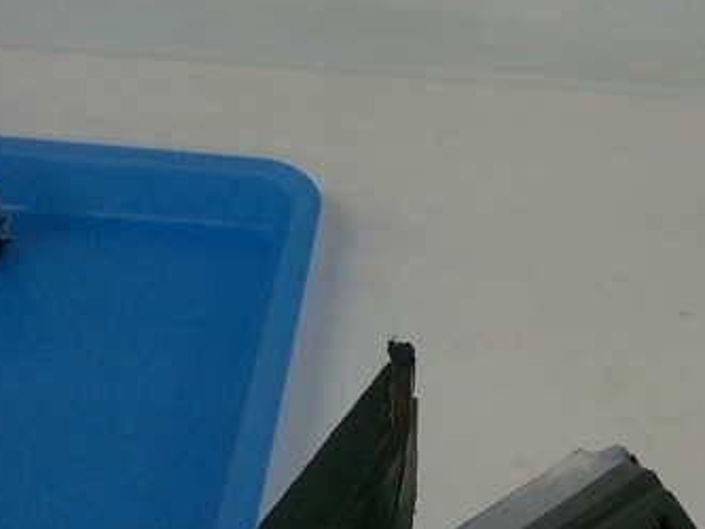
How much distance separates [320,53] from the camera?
596mm

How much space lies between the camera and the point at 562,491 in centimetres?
9.4

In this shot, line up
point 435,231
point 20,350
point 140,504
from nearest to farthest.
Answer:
point 140,504 < point 20,350 < point 435,231

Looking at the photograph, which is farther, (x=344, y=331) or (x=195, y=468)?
(x=344, y=331)

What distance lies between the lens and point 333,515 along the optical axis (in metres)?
0.076

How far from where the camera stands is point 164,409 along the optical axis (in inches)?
15.02

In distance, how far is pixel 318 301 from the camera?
0.427 metres

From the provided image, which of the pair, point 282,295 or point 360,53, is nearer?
point 282,295

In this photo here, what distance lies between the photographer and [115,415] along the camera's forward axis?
1.245ft

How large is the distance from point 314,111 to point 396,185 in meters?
0.090

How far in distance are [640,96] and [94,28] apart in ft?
1.249

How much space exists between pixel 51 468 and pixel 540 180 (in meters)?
0.297

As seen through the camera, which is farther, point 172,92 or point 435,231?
point 172,92

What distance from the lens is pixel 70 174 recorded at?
459mm

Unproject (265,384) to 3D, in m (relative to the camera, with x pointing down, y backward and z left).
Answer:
(0.048, -0.355, 0.033)

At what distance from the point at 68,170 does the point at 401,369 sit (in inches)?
15.69

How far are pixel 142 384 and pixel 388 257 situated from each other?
13.5 centimetres

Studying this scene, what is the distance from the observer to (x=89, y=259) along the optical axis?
0.444m

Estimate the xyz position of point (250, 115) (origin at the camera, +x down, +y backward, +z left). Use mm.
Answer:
(-93, -541, 62)

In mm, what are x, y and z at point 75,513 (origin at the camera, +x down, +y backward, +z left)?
(93, -349, 102)

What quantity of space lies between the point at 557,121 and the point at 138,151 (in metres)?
0.262

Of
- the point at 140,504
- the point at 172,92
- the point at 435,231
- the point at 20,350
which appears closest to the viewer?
the point at 140,504

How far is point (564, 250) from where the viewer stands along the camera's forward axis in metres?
0.458
